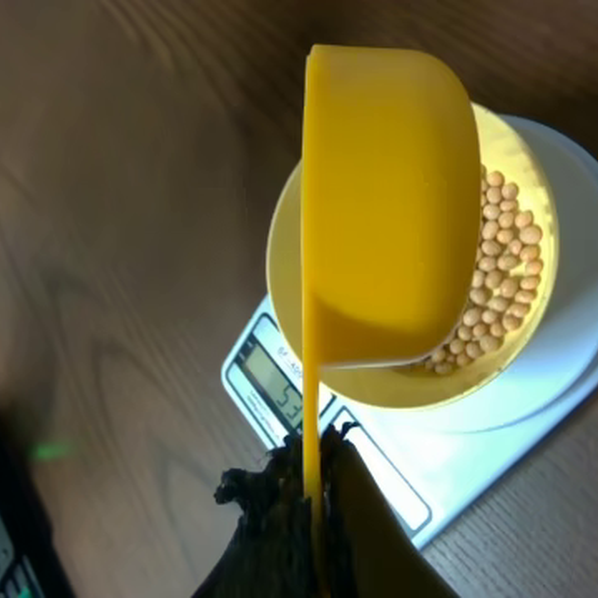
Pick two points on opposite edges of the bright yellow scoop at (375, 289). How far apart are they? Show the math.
Actual size: about 2.9 cm
Opposite edges: (303, 289), (467, 289)
Size in the image = 467 - 303 = 164 px
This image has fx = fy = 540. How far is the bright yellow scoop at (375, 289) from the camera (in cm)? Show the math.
Depth = focal length * actual size / size in the image = 540 * 2.9 / 164 = 9.5 cm
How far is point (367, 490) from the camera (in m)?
0.07
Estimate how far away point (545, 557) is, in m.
0.24
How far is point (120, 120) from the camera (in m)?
0.44
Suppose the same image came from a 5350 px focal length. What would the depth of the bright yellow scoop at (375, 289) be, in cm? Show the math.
Depth = focal length * actual size / size in the image = 5350 * 2.9 / 164 = 94.6 cm
